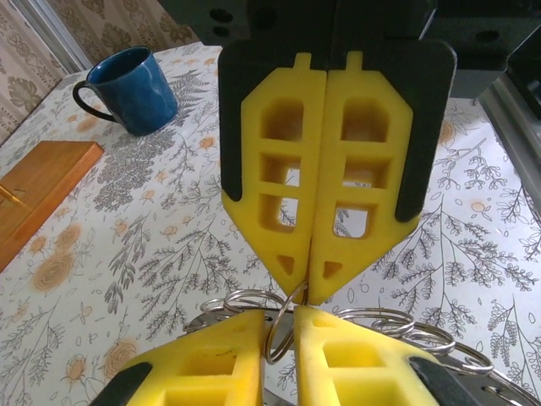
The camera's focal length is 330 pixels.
axial distance tip to the wooden board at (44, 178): 32 cm
L/R of the blue mug w.r.t. gripper: left
gripper lateral delta to the wooden board: left: 30 cm
axial distance tip to the blue mug: 34 cm
tool-frame up/down offset to the blue mug: up: 3 cm
